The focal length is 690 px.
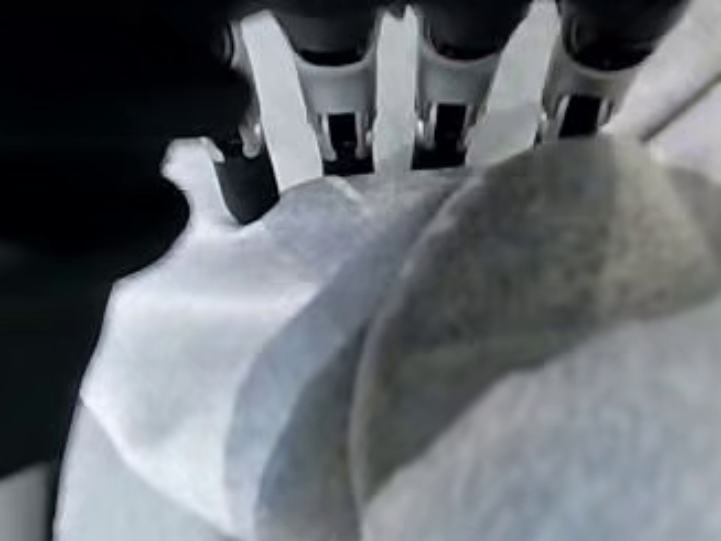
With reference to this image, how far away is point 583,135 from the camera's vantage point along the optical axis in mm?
145

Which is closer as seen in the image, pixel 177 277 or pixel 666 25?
pixel 666 25

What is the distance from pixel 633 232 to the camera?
0.124 metres

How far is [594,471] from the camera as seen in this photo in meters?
0.098

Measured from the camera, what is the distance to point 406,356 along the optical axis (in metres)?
0.122

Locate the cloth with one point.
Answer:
(625, 453)

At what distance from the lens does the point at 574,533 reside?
0.093 m

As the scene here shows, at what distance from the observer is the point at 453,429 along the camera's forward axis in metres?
0.114

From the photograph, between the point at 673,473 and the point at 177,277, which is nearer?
the point at 673,473

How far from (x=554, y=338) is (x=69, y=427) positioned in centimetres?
7.6

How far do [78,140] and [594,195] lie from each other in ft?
0.311

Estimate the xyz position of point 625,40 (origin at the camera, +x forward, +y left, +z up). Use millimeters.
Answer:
(117, -43, 37)

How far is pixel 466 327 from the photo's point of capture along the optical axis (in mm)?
123

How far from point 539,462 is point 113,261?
0.223 feet

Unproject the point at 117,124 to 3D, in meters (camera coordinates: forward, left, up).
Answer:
(0.066, 0.022, 0.013)

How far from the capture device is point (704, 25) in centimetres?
15.7

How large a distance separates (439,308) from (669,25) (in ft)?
0.187

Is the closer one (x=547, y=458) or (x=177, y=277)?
(x=547, y=458)
